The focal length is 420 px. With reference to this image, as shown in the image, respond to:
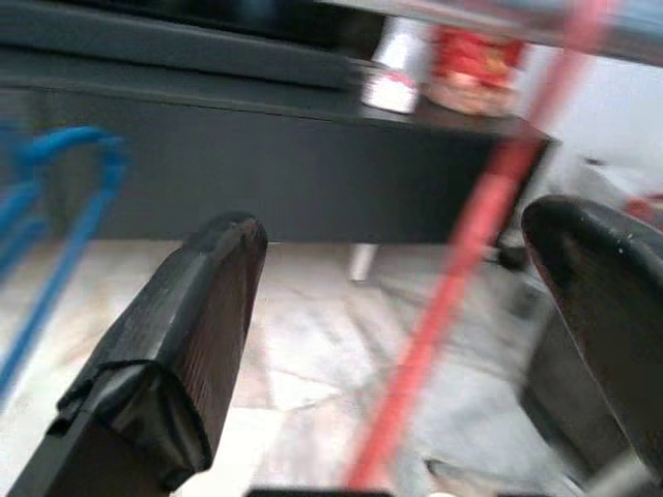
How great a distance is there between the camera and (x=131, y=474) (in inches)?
2.63

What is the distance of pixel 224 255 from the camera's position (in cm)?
7.5

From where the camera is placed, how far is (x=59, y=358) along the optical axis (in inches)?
32.75

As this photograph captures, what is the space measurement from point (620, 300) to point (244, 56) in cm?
94.4

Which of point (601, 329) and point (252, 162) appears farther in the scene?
point (252, 162)

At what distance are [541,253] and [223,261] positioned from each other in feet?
0.226

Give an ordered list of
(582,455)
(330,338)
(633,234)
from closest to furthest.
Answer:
(633,234) < (582,455) < (330,338)

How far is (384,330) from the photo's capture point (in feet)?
3.705

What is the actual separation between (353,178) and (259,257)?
89.5cm

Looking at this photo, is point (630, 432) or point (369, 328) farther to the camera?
point (369, 328)

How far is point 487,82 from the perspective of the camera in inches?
43.23

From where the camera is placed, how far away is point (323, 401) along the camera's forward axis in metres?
0.913

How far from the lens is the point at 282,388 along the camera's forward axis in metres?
0.913

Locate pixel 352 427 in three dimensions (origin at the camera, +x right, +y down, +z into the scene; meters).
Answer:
(0.047, 0.387, 0.878)

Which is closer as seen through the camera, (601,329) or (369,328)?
(601,329)

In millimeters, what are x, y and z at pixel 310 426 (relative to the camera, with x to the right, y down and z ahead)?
(-42, 377, 859)

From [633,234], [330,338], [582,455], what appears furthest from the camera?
[330,338]

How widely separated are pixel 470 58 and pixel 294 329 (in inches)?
32.63

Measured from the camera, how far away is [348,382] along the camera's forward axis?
38.02 inches

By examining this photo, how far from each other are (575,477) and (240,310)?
3.480ft

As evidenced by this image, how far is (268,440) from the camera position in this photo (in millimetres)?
816

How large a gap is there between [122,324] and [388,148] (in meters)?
0.931

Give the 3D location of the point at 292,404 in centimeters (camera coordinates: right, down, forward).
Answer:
(-8.1, 34.3, 88.9)
